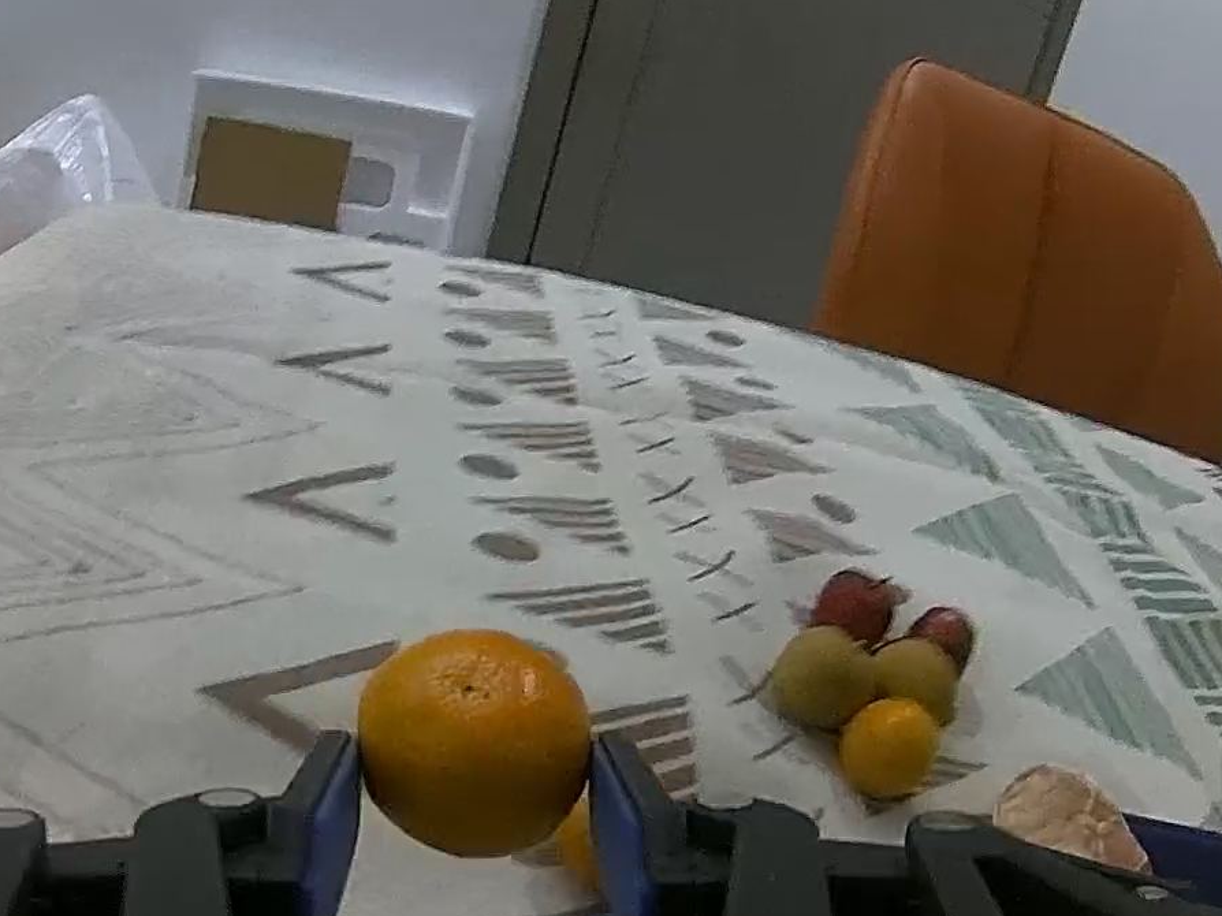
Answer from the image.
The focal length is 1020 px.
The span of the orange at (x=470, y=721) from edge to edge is 3.3 centimetres.
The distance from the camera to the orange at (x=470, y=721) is 14.1 centimetres.
